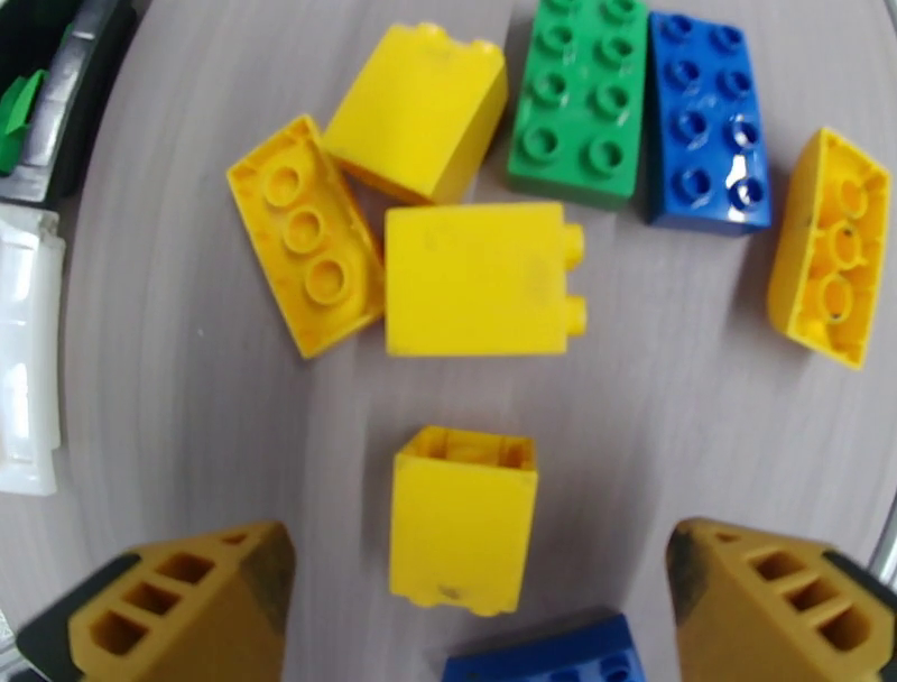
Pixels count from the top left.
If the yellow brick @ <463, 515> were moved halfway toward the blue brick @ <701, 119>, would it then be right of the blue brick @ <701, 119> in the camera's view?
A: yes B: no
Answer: B
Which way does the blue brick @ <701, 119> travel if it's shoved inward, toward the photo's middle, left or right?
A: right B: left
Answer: B
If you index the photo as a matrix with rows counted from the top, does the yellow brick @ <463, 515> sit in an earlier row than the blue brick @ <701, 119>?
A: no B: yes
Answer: A
